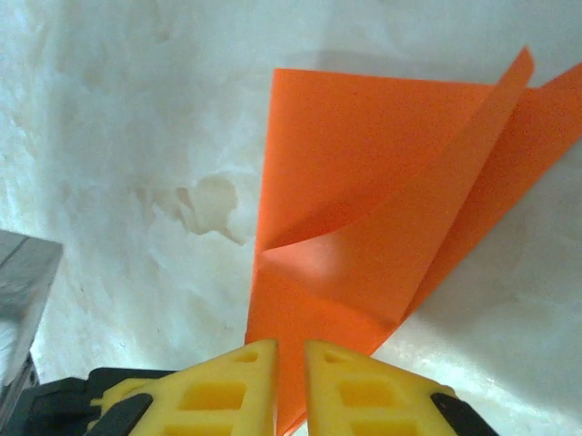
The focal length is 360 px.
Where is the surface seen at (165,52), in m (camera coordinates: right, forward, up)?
(-0.056, 0.156, 0.075)

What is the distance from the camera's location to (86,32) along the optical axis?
19.5cm

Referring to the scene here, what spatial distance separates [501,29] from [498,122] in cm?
2.1

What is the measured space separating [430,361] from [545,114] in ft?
0.231

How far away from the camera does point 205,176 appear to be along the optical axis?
0.497 feet

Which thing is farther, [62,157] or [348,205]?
[62,157]

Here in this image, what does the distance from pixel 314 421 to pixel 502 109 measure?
0.077 meters

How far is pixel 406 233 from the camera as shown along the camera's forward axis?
0.094 m

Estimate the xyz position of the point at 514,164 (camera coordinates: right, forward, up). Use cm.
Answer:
(5.1, 8.1, 1.3)

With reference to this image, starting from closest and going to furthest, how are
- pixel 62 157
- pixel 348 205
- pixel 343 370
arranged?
pixel 343 370 < pixel 348 205 < pixel 62 157

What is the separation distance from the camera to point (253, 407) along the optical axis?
60mm

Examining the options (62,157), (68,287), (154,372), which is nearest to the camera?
(154,372)

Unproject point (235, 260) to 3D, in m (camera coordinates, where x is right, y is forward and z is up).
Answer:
(-0.023, 0.147, -0.016)

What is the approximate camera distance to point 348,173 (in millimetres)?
104

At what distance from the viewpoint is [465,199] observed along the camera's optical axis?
0.282 ft

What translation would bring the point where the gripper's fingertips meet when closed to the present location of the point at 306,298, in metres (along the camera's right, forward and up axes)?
(0.004, 0.025, 0.010)

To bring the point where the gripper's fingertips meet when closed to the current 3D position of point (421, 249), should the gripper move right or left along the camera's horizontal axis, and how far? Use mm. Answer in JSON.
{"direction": "right", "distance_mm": 33}

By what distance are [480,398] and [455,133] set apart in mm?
71

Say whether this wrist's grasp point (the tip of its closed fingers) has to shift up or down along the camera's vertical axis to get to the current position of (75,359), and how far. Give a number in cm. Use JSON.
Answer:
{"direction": "down", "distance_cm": 7.2}

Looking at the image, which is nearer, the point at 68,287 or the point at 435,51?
the point at 435,51

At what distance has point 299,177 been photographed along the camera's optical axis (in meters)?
0.115

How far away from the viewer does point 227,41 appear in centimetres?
13.3

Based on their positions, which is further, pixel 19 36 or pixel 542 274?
pixel 19 36

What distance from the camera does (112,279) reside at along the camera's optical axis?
219 millimetres

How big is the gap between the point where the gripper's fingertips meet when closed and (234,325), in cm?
6.6

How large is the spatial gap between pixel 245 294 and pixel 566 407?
105 mm
